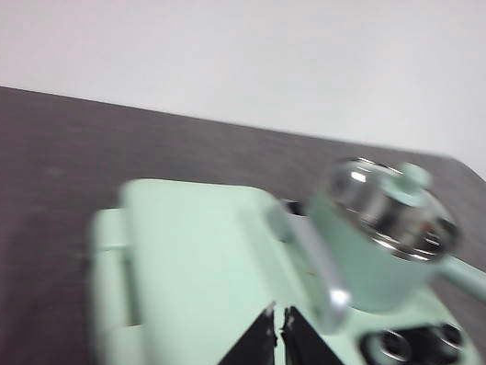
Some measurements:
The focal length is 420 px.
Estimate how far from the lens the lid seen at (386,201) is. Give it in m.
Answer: Roughly 0.422 meters
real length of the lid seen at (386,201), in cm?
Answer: Roughly 15.0 centimeters
